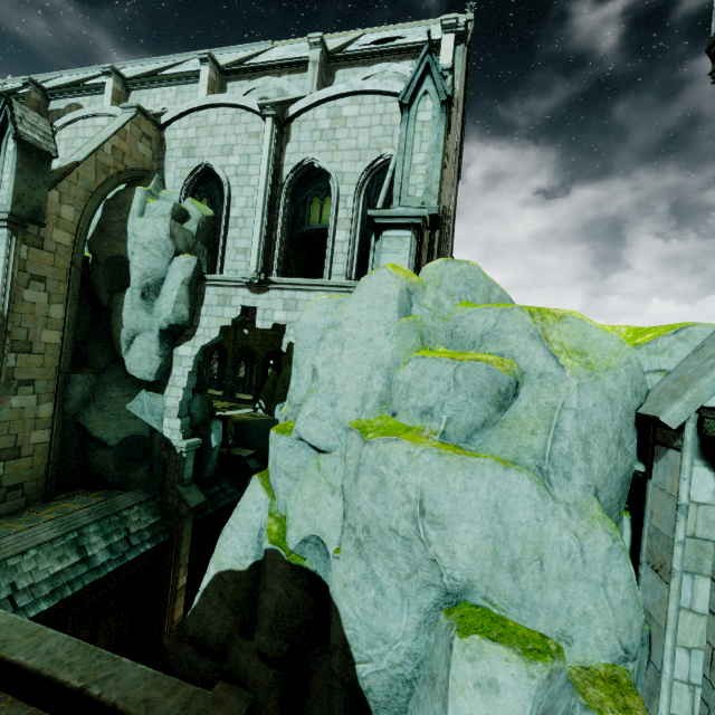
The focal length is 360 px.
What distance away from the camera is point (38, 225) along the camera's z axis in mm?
11016

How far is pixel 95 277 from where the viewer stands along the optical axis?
43.4 feet

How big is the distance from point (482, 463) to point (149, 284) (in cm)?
1349

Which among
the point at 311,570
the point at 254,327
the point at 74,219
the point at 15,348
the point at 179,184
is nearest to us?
the point at 311,570

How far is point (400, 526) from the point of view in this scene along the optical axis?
4.20 meters

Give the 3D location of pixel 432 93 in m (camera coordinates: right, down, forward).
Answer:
(1.56, -5.45, 7.38)

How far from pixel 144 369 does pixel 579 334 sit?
1412 cm

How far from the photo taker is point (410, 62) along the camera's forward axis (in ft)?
52.2

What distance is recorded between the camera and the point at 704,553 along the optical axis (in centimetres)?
396

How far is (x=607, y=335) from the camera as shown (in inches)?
188

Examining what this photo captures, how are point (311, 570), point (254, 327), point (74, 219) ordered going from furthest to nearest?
point (254, 327) → point (74, 219) → point (311, 570)

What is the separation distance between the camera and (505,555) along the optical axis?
401cm

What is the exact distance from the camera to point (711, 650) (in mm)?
3838

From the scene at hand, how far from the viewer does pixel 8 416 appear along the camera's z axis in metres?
10.8

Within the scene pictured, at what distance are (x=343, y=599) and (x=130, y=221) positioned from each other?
14.7 metres

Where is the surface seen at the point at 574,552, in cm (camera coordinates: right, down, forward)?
(245, 220, 404)

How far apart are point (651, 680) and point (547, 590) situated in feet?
6.07

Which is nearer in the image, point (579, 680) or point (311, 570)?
point (579, 680)

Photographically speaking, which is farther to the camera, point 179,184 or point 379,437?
point 179,184

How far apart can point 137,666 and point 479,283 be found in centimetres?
922

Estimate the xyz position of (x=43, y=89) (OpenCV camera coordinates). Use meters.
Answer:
(-18.61, -15.83, 21.16)

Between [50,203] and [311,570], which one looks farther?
[50,203]

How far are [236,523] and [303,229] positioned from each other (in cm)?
2387
